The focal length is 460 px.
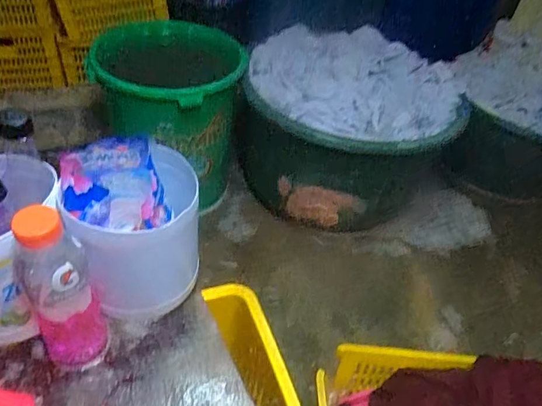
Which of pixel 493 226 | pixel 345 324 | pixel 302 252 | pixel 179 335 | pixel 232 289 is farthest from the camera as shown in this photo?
pixel 493 226

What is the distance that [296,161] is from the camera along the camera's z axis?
1464 mm

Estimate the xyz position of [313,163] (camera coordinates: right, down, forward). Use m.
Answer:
(0.134, -0.124, 1.438)

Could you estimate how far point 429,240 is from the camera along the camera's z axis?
1.703 m

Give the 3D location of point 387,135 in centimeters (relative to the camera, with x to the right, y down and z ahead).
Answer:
(33.4, -19.4, 130.8)

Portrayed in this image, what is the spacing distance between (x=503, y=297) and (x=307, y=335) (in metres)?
0.721

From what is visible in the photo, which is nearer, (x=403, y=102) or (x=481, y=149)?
(x=403, y=102)

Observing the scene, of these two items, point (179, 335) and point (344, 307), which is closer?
point (179, 335)

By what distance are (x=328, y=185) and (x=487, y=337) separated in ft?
2.268

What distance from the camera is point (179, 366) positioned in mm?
546

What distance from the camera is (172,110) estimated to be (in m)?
1.337

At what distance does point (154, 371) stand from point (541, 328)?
53.78 inches

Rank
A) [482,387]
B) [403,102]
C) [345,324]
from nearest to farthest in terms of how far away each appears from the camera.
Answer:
[482,387], [345,324], [403,102]

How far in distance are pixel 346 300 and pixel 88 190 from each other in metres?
1.202

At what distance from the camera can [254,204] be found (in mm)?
1611

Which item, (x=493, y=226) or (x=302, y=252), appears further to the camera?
(x=493, y=226)

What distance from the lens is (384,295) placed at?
154.7cm

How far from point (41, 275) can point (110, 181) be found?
174 mm

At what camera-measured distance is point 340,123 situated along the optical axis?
4.376 ft

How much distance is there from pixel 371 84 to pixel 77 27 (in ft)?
3.605

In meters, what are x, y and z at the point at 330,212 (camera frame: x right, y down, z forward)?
(0.201, 0.030, 1.527)

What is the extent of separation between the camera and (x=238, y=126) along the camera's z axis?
1.451 meters

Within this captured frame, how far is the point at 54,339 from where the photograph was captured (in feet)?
1.681
